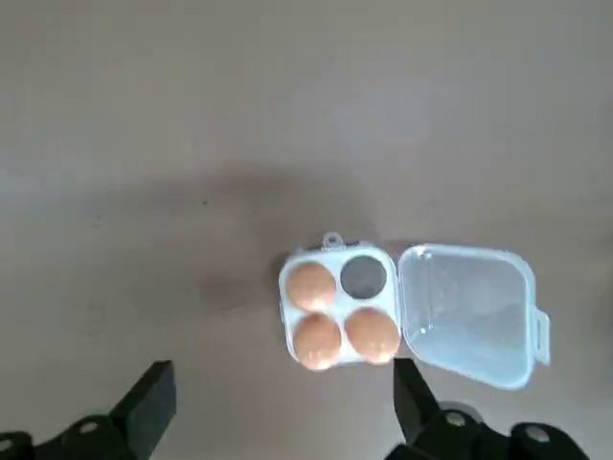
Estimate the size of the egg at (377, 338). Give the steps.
Physical span ≈ 5.0 cm
Opposite edges: (352, 313), (394, 355)
Apparent span = √((394 − 352)² + (355 − 313)²) = 59 px
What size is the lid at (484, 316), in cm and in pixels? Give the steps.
Physical span ≈ 11.6 cm
Opposite edges: (402, 316), (546, 316)
Apparent span = 546 − 402 = 144 px
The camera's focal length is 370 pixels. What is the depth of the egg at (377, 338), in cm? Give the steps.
Depth = focal length × physical span / apparent span = 370 × 5.0 / 59 = 31.4 cm
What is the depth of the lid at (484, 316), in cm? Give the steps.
Depth = focal length × physical span / apparent span = 370 × 11.6 / 144 = 29.8 cm
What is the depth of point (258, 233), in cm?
34.8
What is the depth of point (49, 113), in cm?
32.5
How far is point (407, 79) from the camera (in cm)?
32.5
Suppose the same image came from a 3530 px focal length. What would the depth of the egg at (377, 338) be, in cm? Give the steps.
Depth = focal length × physical span / apparent span = 3530 × 5.0 / 59 = 299.2 cm
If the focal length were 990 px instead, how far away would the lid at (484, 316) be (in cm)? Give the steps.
Depth = focal length × physical span / apparent span = 990 × 11.6 / 144 = 79.8 cm
